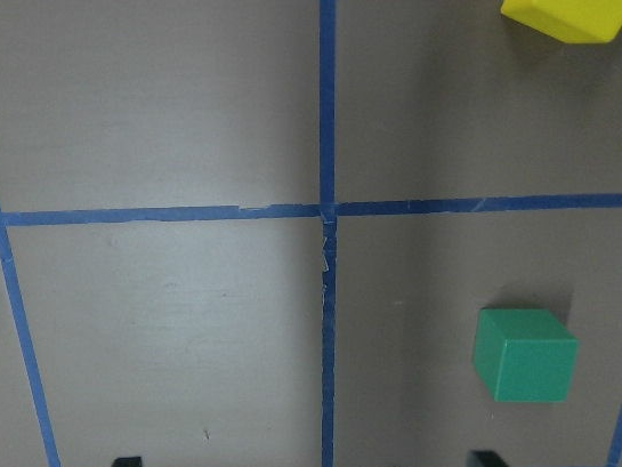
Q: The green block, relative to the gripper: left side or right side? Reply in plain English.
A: Right!
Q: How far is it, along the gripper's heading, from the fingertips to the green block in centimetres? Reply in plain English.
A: Roughly 19.3 cm ahead of the tips.
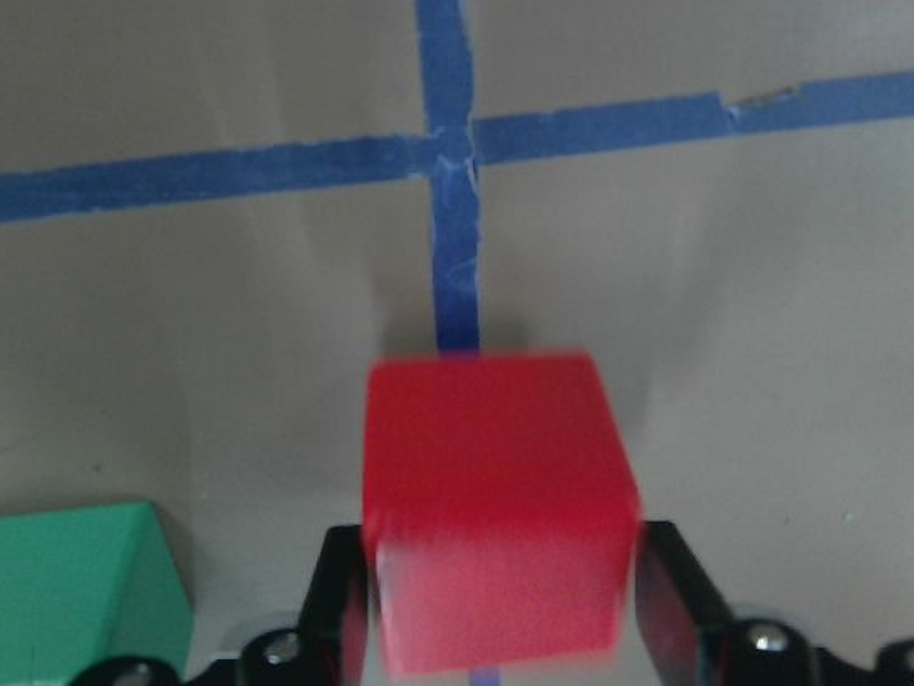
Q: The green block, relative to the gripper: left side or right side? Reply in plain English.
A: Left!
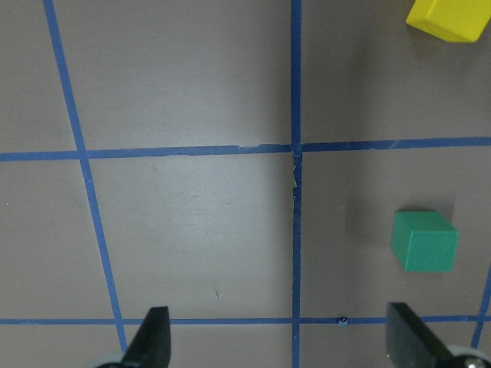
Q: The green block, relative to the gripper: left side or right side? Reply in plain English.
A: Right!
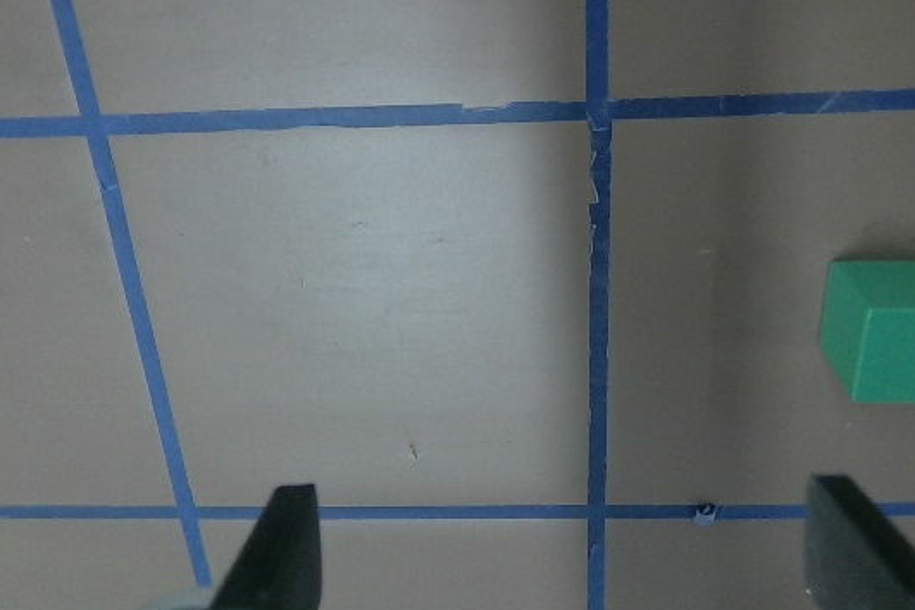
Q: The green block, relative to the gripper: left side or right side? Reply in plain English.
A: Right!
